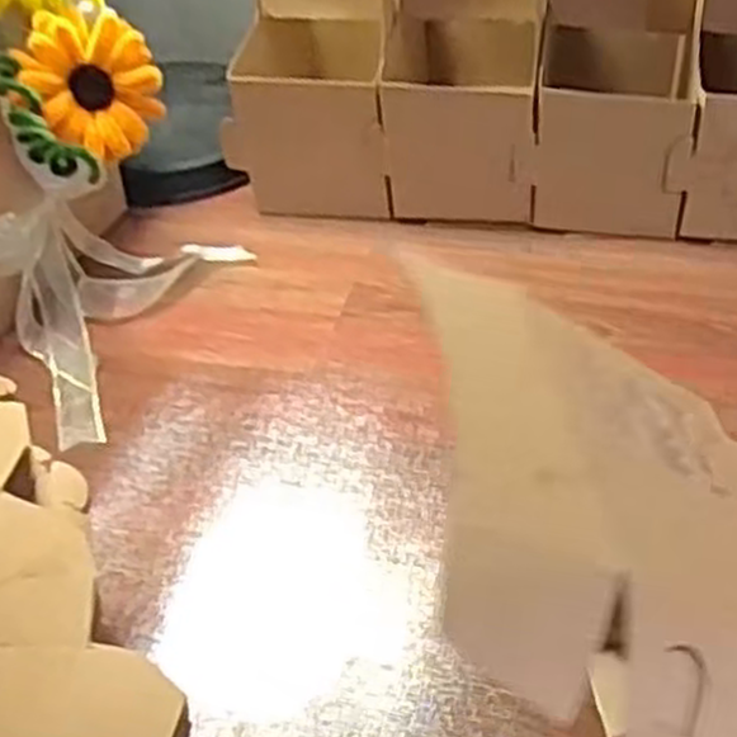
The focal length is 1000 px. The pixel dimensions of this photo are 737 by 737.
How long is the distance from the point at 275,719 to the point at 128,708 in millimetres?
60

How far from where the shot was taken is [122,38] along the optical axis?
60.9 cm

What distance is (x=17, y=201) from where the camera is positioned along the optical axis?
613mm

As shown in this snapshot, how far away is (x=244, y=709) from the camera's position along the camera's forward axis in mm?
405

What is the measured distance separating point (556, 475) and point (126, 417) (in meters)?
0.372

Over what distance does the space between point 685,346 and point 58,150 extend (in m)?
0.353

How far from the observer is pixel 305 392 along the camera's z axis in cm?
56.6

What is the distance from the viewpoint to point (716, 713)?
0.690 feet

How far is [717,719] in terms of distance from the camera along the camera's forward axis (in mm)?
210

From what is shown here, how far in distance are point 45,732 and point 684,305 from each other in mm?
421

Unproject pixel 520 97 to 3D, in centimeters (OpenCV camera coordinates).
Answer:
(9.4, -15.7, 62.3)

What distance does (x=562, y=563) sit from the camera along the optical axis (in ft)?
0.677

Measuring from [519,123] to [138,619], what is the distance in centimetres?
36.8

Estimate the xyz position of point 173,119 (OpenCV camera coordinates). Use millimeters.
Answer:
(-132, -168, 777)

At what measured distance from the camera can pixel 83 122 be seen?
0.613 meters

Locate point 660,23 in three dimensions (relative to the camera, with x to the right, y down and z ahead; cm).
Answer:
(18.8, -21.4, 66.1)

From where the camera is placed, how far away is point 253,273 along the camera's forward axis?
66.7cm
